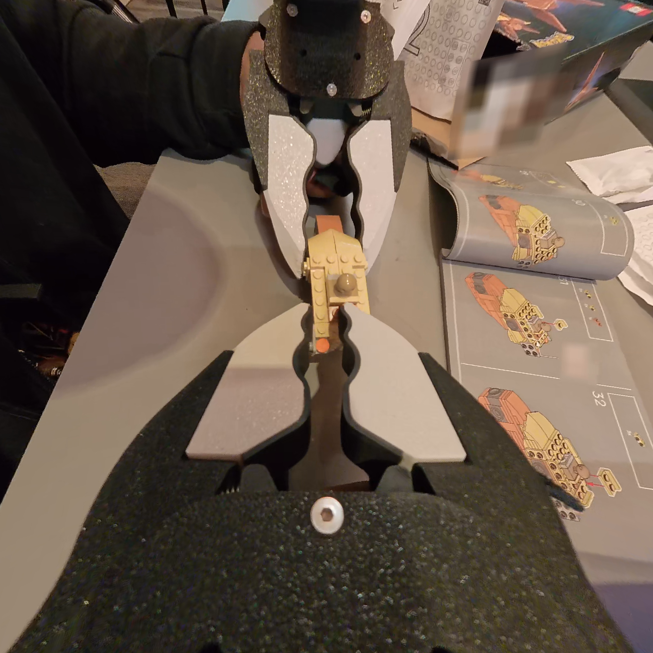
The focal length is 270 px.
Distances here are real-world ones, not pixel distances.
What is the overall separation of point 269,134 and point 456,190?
151mm

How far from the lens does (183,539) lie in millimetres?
46

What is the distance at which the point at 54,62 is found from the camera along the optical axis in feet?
0.74

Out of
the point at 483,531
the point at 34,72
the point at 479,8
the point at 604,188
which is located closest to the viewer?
the point at 483,531

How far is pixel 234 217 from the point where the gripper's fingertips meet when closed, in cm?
15.2

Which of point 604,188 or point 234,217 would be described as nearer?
point 234,217

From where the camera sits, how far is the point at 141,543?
46 mm

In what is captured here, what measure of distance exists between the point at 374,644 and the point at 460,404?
5.5cm

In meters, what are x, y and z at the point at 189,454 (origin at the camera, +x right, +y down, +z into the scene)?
(-0.032, 0.029, 0.063)

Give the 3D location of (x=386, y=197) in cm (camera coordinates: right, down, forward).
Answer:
(3.7, -8.0, 16.9)

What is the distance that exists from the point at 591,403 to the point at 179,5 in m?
3.58

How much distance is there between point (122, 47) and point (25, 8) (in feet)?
0.22

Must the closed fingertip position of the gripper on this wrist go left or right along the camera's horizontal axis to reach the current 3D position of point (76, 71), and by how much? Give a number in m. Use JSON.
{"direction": "left", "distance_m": 0.208}

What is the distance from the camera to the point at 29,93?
18.2 cm

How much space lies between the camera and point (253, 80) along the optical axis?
152 mm

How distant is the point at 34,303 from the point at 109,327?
0.148ft

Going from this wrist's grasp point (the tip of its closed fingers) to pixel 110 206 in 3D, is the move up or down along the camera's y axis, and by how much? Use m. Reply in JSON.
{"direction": "up", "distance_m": 0.096}

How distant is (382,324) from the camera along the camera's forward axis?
11.0 cm

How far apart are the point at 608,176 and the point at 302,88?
0.33m

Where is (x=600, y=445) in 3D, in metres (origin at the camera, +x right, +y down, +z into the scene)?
(0.166, 0.072, 0.166)

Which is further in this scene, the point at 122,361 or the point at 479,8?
the point at 479,8

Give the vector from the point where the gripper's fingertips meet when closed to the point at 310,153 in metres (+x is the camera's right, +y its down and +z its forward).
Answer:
(-0.009, -0.092, 0.017)

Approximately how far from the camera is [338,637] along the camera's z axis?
0.04 metres

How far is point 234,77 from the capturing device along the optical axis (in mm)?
214

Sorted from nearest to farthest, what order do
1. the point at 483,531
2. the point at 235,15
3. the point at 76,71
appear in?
the point at 483,531, the point at 76,71, the point at 235,15

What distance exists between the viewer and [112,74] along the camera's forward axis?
0.744 feet

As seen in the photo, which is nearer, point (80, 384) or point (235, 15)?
point (80, 384)
